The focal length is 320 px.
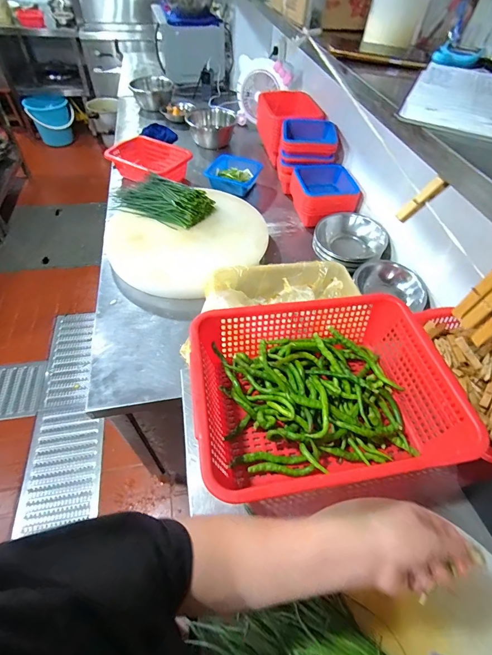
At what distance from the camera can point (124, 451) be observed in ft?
4.816

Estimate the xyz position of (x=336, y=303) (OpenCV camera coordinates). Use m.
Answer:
(0.164, -0.043, 0.584)

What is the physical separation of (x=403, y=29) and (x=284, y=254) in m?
0.552

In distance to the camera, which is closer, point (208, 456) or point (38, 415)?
point (208, 456)

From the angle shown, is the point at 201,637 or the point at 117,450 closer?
the point at 201,637

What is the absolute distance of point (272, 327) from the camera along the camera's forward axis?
0.596 m

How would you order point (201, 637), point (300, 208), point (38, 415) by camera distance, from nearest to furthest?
point (201, 637)
point (300, 208)
point (38, 415)

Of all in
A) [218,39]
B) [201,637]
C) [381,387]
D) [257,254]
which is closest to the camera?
[201,637]

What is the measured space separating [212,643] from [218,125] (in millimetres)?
1614

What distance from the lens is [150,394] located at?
69.3 centimetres

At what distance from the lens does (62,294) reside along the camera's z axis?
197.8cm

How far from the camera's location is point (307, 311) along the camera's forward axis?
1.920 ft

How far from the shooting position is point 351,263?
34.67 inches

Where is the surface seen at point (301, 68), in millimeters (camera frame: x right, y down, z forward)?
(233, -1090, 1357)

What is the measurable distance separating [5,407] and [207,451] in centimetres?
154.6

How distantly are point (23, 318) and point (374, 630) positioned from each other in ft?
6.789

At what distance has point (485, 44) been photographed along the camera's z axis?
55.7 centimetres

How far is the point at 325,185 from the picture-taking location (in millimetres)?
1092

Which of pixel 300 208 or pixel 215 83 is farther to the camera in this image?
pixel 215 83

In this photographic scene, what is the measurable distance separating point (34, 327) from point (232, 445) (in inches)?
70.94

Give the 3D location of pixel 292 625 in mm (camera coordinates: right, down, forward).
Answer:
(52, 336, 364)

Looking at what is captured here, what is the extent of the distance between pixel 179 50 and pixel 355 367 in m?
1.993

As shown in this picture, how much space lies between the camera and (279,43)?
1.538 metres
